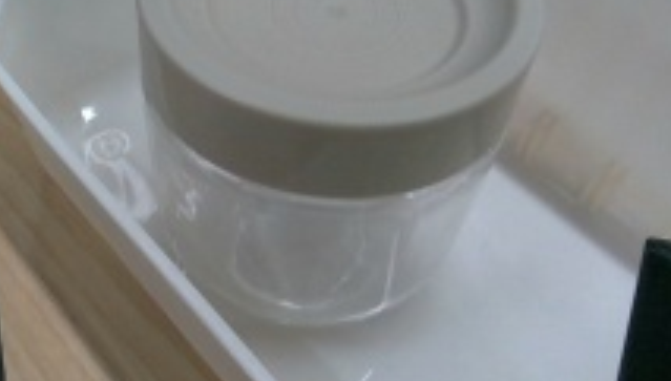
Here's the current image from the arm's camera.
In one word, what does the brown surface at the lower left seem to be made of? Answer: Wood
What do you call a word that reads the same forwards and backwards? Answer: A palindrome
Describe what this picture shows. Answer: A clear, empty-looking jar with a grey lid sits in a white tray, with a strip of wood visible at the left and a dark gripper part at the right edge.
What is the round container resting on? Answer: It is resting in a white tray.
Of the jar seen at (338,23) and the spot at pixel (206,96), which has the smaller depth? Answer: The spot at pixel (206,96).
